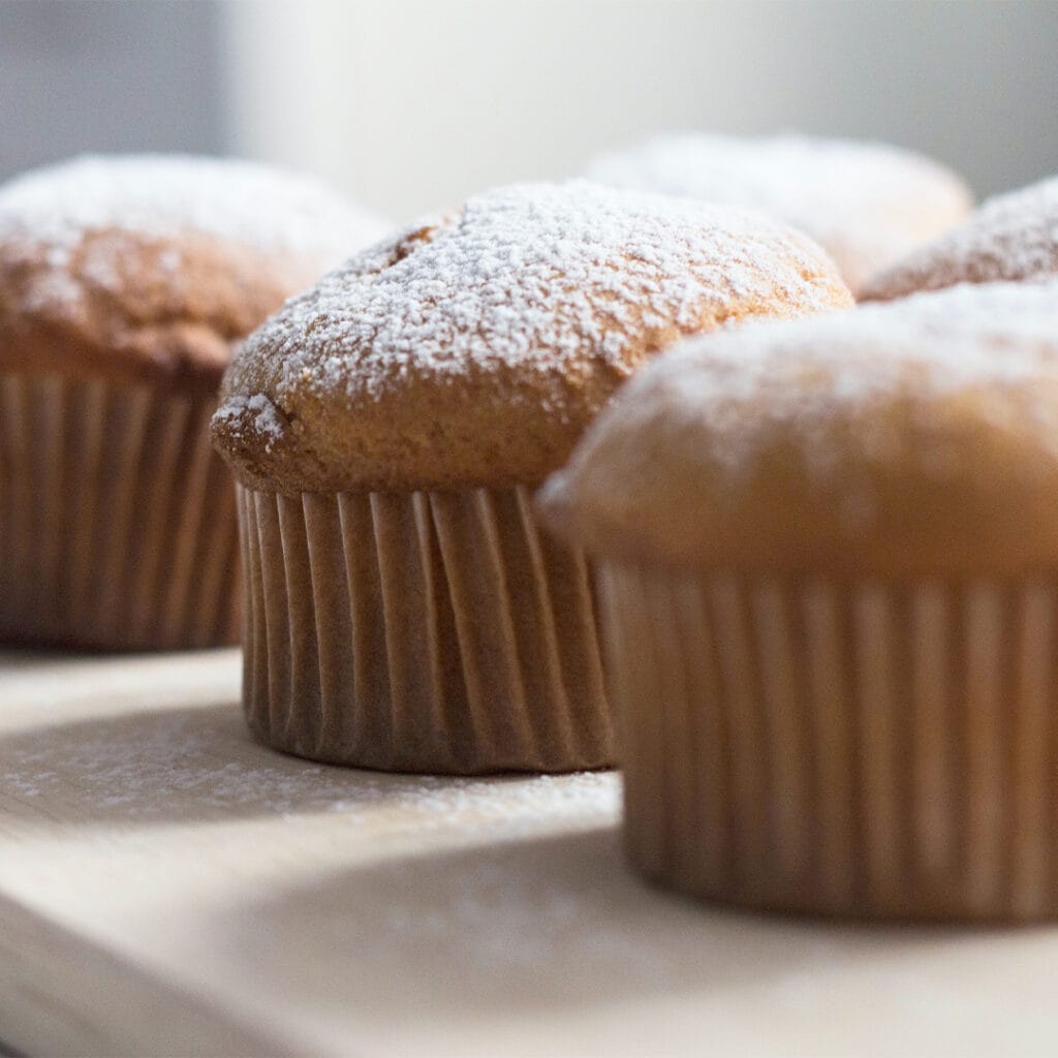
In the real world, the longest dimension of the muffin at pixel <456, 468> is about 73 mm.
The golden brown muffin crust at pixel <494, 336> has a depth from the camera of 280 mm.
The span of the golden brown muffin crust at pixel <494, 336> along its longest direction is 69 mm.
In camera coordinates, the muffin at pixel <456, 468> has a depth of 280 mm.
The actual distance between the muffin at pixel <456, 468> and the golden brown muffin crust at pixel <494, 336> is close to 15 mm.
